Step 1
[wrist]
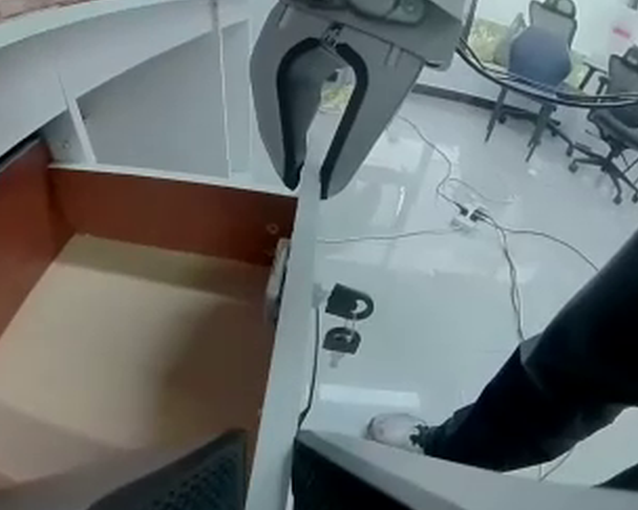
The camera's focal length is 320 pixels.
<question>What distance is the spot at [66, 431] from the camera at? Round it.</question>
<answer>Approximately 16 cm</answer>
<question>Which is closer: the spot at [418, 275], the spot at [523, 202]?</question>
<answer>The spot at [418, 275]</answer>
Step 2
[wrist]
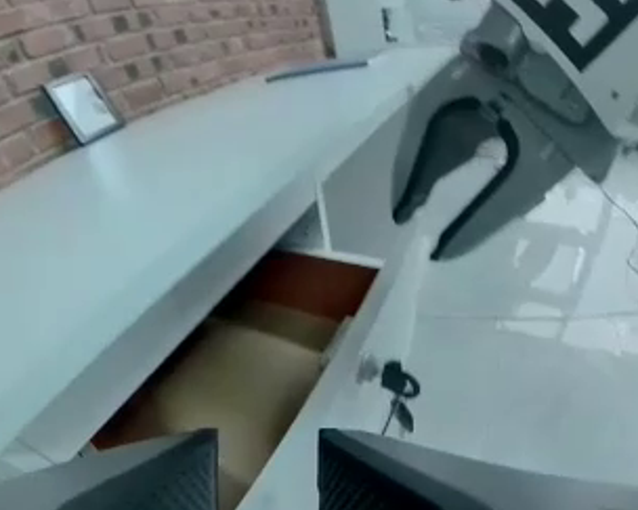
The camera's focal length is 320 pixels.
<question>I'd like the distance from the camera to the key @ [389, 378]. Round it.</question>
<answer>Approximately 26 cm</answer>
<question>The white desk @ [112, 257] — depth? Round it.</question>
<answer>Approximately 11 cm</answer>
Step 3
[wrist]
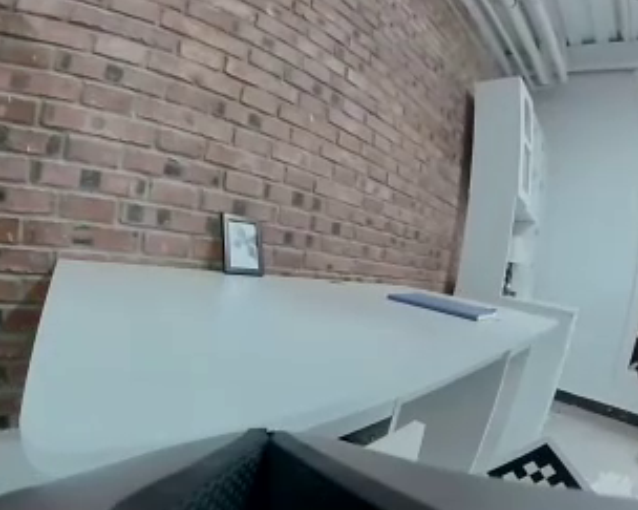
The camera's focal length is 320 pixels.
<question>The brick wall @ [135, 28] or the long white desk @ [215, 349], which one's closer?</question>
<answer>The long white desk</answer>
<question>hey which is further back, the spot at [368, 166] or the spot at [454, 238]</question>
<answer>The spot at [454, 238]</answer>
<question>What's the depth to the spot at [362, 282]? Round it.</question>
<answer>Approximately 116 cm</answer>
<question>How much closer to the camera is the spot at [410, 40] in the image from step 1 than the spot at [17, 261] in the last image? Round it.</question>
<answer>27 cm</answer>
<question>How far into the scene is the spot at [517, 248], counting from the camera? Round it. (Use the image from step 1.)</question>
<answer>Approximately 122 cm</answer>
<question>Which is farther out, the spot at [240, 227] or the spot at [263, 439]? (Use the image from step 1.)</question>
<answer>The spot at [240, 227]</answer>
